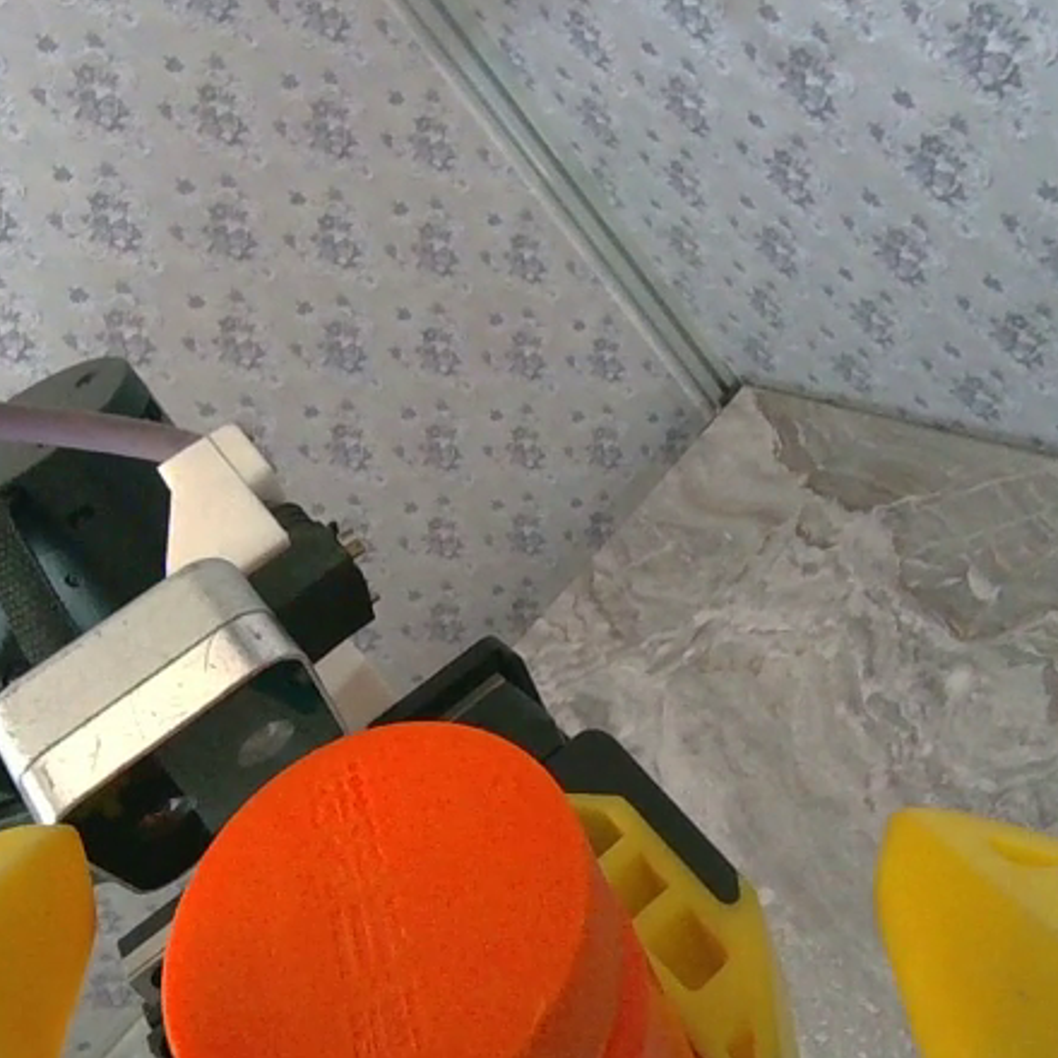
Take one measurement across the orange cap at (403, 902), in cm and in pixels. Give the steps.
Actual size: about 5.0 cm
Opposite edges: (183, 902), (616, 902)
Apparent size = 616 - 183 = 433 px
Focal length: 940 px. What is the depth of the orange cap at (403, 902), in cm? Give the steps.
Distance from the camera = focal length * actual size / apparent size = 940 * 5.0 / 433 = 10.9 cm
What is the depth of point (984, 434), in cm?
67.4
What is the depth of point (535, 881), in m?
0.101
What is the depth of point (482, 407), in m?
0.868
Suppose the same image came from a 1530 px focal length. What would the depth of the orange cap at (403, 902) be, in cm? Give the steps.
Distance from the camera = focal length * actual size / apparent size = 1530 * 5.0 / 433 = 17.7 cm
